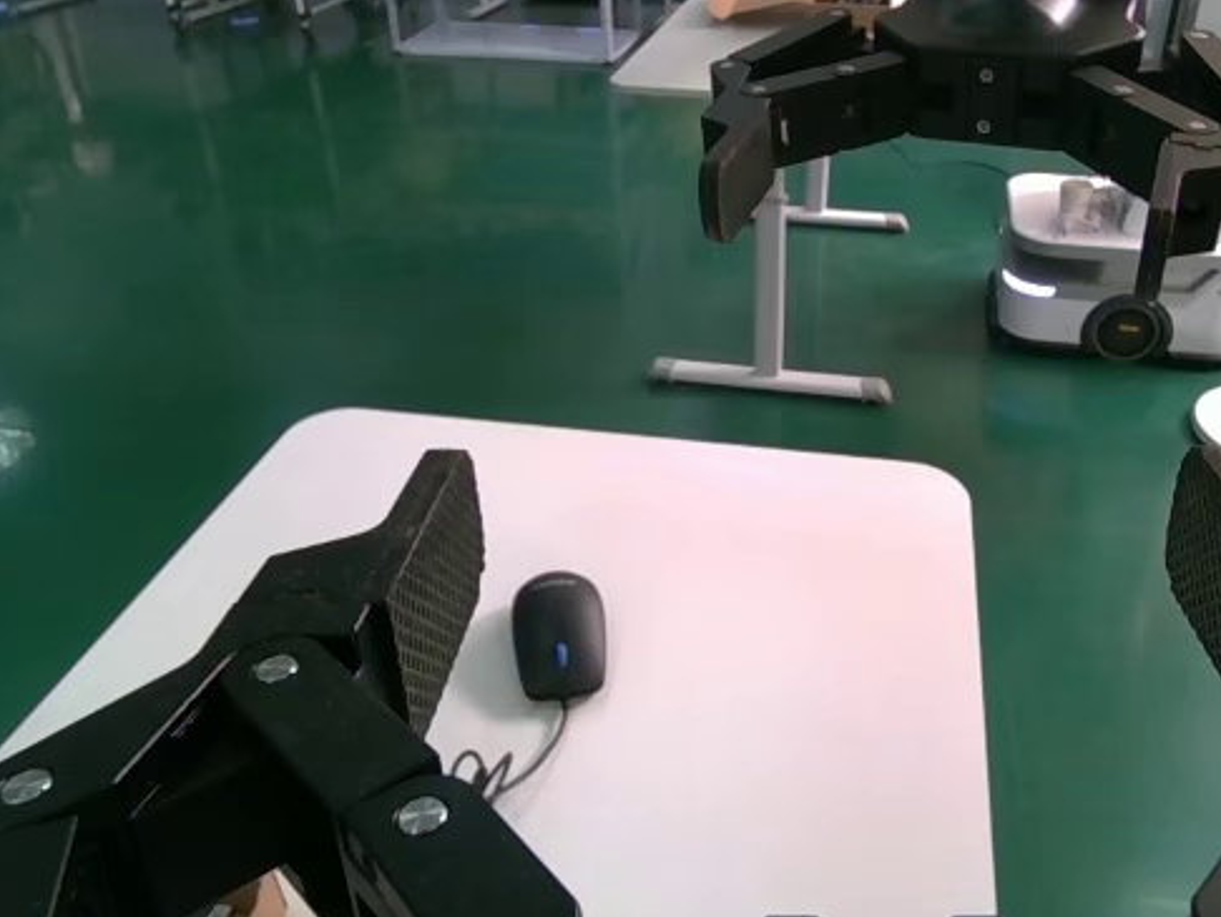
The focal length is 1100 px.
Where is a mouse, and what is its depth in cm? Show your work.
Pixel: (558, 636)
Edge pixels: (553, 574), (566, 699)
Apparent span = sqrt((566 - 553)^2 + (699 - 574)^2) = 126 px
True span ≈ 7.6 cm
Depth = focal length * true span / apparent span = 1100 * 7.6 / 126 = 66.3 cm
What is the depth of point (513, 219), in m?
3.114
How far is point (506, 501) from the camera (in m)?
0.822
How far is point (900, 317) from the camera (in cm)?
270.7
